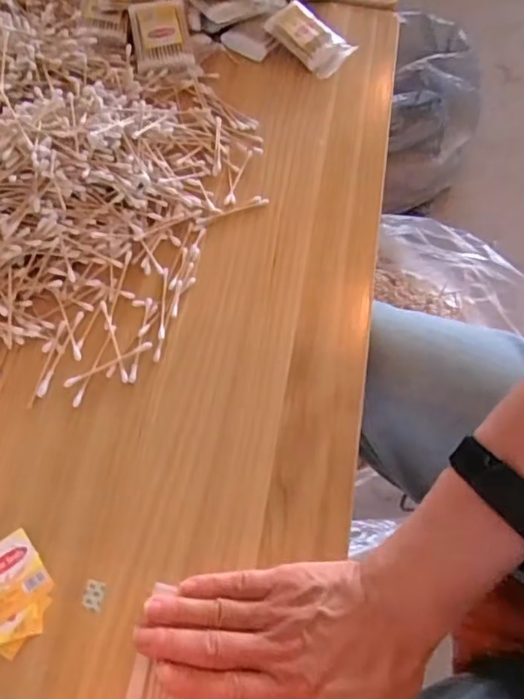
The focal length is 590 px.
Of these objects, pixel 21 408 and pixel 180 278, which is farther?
pixel 180 278

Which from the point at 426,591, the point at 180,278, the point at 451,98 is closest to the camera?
the point at 426,591

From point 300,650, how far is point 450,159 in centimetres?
103.1

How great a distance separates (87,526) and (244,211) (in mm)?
305

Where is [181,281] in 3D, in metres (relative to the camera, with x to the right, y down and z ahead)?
(-0.070, -0.059, 0.498)

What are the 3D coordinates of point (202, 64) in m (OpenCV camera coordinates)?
(-0.066, -0.315, 0.620)

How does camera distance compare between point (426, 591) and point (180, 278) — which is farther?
point (180, 278)

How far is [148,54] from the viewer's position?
23.73 inches

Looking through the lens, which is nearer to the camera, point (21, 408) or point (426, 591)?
point (426, 591)

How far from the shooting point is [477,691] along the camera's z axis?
0.43 m

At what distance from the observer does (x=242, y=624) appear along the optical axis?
0.38 m

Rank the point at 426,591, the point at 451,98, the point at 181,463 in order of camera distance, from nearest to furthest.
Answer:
1. the point at 426,591
2. the point at 181,463
3. the point at 451,98

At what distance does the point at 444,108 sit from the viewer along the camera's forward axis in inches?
43.69

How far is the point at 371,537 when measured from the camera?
80.5 cm

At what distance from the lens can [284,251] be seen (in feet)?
1.78

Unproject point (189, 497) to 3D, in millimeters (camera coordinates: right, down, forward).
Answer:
(-54, 106, 439)

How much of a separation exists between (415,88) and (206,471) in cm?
92.4

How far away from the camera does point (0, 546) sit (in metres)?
0.40

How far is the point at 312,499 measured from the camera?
1.440 feet

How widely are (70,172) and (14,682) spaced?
374 mm

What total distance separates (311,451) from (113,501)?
0.15 m

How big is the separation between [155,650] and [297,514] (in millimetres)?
128

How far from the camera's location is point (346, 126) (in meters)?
0.62
